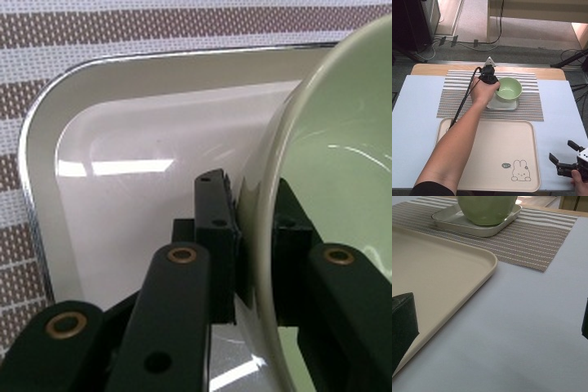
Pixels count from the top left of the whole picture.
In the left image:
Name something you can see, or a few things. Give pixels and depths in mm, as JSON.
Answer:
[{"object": "plate", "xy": [126, 147], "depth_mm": 122}]

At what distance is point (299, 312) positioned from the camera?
3.10 inches

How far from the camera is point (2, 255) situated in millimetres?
111

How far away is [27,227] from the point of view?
0.371ft

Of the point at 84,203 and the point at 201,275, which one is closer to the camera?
the point at 201,275

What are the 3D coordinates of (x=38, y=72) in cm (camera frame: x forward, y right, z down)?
(11.7, -5.2, -4.1)

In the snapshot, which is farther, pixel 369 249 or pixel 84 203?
pixel 369 249

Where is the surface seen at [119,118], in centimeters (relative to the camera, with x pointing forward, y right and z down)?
(12.2, -2.6, -2.7)

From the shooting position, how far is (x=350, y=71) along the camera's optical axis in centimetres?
10.3

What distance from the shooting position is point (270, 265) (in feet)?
0.25

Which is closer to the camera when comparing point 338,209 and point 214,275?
point 214,275

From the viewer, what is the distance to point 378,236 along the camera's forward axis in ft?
0.50

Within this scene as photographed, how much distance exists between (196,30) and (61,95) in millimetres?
60

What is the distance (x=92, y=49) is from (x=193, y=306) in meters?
0.10

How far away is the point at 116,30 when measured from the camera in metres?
0.13

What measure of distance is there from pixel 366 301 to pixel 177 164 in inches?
3.22

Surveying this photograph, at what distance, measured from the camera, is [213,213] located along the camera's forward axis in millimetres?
84

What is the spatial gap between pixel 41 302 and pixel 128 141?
0.196ft
